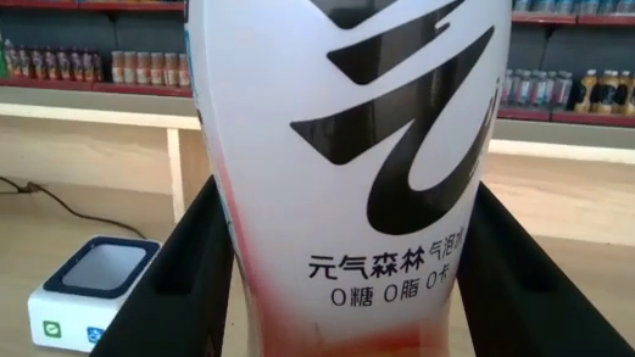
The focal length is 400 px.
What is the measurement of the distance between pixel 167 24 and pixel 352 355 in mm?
2409

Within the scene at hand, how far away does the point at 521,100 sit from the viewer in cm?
176.9

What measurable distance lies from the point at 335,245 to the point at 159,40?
2.436 metres

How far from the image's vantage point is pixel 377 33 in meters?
0.064

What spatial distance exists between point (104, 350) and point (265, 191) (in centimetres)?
3.9

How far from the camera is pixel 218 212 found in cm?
10.2

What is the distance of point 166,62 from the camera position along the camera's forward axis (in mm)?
2076

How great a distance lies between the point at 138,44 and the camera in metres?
2.229

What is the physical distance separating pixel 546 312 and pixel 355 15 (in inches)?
2.54

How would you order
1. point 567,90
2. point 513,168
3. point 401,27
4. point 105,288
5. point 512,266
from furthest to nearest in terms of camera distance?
1. point 567,90
2. point 513,168
3. point 105,288
4. point 512,266
5. point 401,27

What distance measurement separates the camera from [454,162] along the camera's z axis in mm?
78

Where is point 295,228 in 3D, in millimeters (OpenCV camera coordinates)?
(-4, 10, 80)

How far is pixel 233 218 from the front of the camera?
86 millimetres

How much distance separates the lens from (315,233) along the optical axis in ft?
0.262

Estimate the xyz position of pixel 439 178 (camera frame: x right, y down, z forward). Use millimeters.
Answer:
(24, 0, 78)

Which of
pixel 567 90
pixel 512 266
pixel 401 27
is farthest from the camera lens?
pixel 567 90

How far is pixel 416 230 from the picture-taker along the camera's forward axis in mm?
82

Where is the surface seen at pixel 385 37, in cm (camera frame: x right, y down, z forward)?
(1.1, -2.3, 6.4)

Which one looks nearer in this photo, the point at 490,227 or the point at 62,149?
the point at 490,227

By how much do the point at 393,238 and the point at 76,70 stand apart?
2444mm

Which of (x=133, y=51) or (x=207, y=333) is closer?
(x=207, y=333)

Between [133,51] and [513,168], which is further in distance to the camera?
[133,51]

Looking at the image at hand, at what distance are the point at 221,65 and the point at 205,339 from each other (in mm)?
51
